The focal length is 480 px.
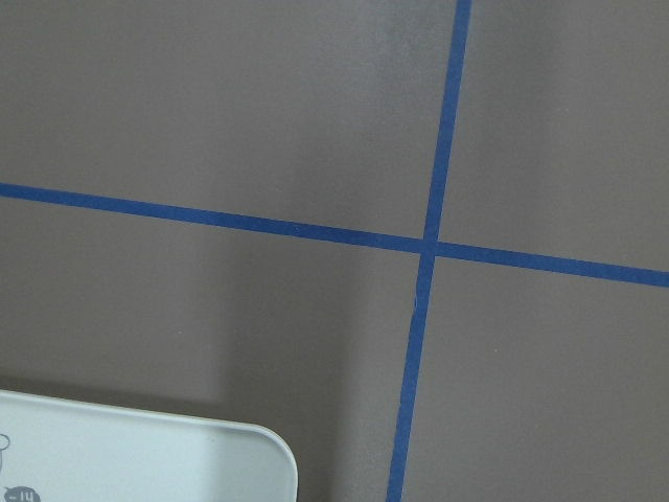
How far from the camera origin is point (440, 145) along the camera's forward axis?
0.33m

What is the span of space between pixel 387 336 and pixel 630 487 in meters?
0.19

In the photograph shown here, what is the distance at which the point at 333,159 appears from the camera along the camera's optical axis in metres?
0.34

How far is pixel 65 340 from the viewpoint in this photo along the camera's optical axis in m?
0.35

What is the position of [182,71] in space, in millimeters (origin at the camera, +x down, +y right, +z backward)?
(-129, -110, -349)

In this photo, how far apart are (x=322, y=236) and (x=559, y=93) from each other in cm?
18.8

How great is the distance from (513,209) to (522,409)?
13.5 centimetres

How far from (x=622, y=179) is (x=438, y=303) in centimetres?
14.8

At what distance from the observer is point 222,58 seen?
1.136ft

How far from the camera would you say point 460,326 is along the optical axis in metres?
0.33

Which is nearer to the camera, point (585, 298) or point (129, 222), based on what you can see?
point (585, 298)

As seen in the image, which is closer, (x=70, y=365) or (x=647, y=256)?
(x=647, y=256)

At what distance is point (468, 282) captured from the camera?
330 millimetres

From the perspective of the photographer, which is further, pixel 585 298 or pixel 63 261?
pixel 63 261

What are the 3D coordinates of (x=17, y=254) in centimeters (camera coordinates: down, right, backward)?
(0.4, -23.6, -35.7)

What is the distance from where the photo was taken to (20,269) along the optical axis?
1.170 feet

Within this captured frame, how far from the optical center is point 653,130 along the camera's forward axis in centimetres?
32.1

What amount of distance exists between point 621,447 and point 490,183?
0.20m

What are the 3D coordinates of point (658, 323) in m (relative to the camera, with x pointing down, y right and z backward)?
(0.049, 0.214, -0.319)

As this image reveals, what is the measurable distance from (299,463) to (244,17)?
31.9 cm

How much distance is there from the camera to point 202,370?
34.4 cm
